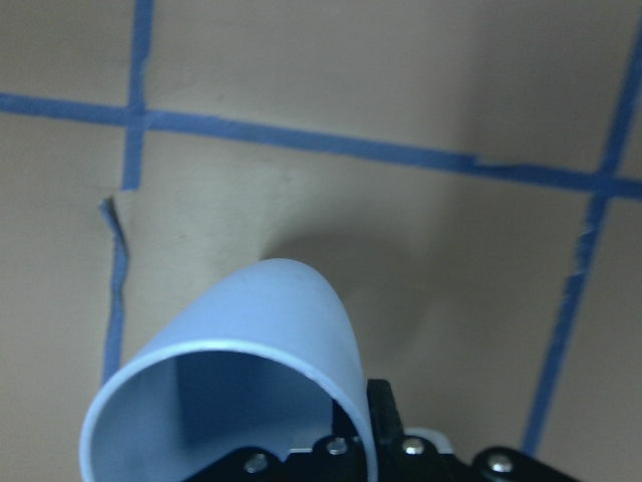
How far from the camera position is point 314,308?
0.165 m

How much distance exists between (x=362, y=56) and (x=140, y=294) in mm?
173

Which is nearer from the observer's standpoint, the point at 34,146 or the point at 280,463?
the point at 280,463

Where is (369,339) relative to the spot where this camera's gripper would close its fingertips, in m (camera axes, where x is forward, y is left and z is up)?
(0.096, -0.013, 0.004)

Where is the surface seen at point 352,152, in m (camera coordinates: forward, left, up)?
(0.239, -0.015, 0.047)

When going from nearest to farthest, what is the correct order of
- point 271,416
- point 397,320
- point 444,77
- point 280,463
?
point 280,463 → point 271,416 → point 444,77 → point 397,320

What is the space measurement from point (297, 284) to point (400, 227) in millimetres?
82

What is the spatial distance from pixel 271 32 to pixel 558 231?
17.7cm

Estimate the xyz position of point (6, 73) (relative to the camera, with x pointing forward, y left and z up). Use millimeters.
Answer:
(241, 165, 88)

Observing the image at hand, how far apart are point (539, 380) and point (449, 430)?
2.23 inches

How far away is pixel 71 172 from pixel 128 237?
4.5 centimetres

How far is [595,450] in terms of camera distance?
0.855 feet

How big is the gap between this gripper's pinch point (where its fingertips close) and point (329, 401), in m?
0.044

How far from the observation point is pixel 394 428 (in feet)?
0.411

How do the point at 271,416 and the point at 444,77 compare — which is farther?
the point at 444,77

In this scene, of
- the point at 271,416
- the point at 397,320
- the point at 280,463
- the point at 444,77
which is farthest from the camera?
the point at 397,320

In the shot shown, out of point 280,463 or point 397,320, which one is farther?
point 397,320

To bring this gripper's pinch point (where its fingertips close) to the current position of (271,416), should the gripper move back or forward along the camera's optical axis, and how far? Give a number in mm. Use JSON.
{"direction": "forward", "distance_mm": 34}

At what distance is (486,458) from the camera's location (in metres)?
0.106

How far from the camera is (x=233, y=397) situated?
0.193 m

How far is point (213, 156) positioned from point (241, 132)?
0.020 meters

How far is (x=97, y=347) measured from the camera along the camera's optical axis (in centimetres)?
26.6

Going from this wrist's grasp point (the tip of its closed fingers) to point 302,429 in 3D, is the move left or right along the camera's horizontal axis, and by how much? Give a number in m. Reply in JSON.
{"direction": "left", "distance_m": 0.021}

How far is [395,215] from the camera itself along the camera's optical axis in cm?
24.3

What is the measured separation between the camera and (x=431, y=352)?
0.839 feet

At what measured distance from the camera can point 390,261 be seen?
0.813ft

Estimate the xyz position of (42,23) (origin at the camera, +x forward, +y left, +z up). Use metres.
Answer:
(0.235, 0.143, 0.111)
